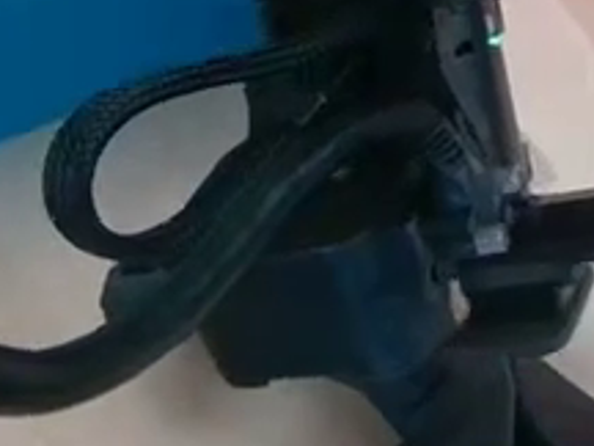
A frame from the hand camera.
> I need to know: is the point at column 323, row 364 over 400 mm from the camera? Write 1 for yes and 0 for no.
0
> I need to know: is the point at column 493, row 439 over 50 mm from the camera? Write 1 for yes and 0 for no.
1
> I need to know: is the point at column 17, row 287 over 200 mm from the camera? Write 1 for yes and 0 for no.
1
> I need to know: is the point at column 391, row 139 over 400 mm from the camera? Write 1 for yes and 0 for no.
0
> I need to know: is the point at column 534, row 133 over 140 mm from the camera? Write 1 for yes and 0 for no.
1
